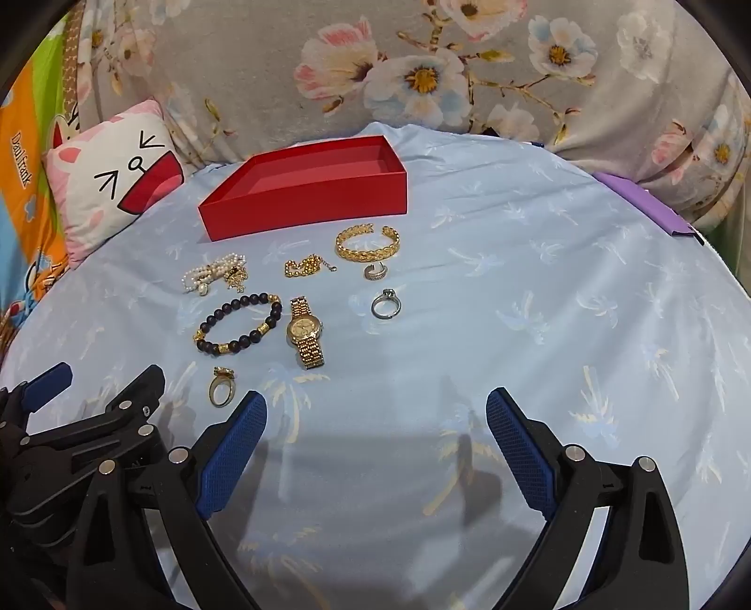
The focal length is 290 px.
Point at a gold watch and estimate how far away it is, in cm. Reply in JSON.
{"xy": [306, 333], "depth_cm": 18.0}
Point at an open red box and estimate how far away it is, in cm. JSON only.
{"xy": [305, 204], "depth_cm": 28.9}
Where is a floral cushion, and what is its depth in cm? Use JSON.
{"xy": [423, 71], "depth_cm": 42.2}
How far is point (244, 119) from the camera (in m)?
0.505
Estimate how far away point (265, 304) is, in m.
0.213
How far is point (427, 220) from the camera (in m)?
0.296
